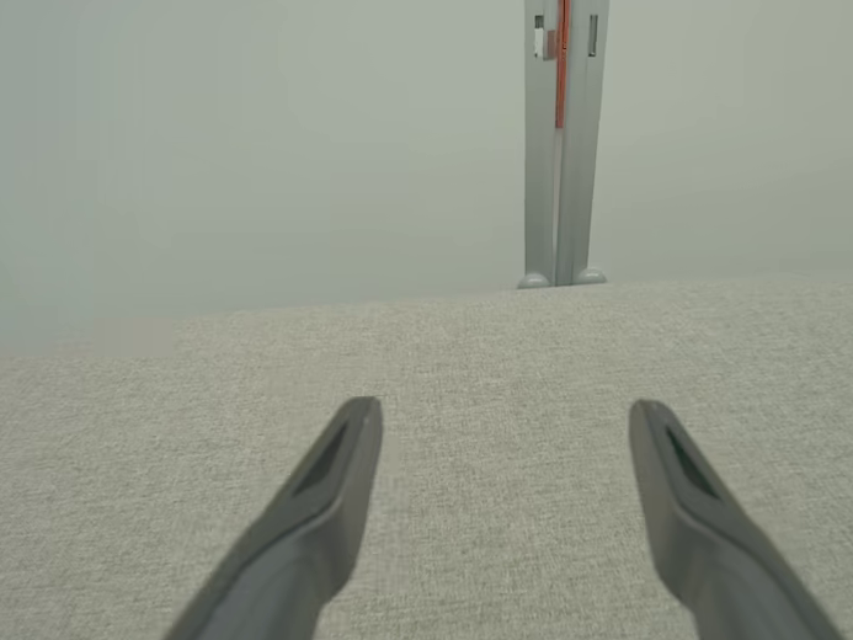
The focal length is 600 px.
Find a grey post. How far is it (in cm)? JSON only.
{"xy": [576, 124], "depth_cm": 62.1}
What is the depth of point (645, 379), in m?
0.280
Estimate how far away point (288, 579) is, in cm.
7.2
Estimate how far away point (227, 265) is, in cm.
65.0
